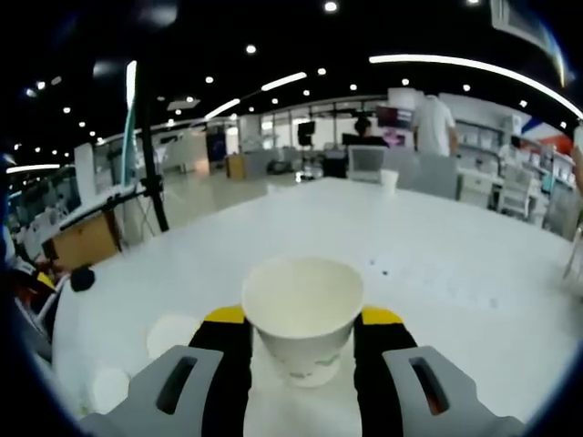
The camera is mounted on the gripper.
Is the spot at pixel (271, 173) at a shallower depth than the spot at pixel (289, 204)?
No.
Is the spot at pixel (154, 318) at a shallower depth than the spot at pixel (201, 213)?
Yes.
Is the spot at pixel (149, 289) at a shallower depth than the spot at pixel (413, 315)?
No.
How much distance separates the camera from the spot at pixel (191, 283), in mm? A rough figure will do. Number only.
267
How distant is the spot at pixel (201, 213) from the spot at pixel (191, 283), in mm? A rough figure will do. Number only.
3161
